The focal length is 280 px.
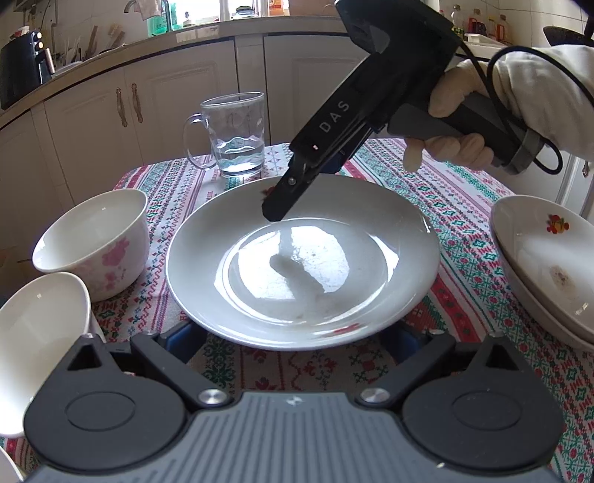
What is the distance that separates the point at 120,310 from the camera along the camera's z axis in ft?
0.571

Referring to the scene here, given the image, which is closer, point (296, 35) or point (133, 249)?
point (133, 249)

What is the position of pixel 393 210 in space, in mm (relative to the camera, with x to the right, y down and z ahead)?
(73, -29, 194)

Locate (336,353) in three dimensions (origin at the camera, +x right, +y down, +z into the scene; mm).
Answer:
(24, 57, 145)

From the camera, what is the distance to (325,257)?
0.630 ft

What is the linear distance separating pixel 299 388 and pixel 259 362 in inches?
1.07

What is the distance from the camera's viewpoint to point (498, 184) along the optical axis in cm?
30.2

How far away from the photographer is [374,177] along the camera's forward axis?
0.313 meters

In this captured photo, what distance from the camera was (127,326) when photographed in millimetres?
162

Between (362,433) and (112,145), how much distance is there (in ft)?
3.471

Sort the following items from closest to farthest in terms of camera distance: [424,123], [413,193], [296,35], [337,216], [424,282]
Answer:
[424,282]
[424,123]
[337,216]
[413,193]
[296,35]

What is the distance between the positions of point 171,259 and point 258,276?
5.7cm

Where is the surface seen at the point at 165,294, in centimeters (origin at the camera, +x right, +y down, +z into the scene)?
(-9.4, 3.2, 18.5)

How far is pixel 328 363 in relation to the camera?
14.1 centimetres

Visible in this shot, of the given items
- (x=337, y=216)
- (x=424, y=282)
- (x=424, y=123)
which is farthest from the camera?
(x=337, y=216)

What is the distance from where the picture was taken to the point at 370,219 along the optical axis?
20.8cm

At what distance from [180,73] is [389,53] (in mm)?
817

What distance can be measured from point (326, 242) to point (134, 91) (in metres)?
0.879

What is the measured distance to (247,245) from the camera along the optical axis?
20.4 cm

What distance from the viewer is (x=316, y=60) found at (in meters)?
0.727

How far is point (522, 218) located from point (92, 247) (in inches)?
15.61

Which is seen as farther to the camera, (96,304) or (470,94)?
(96,304)
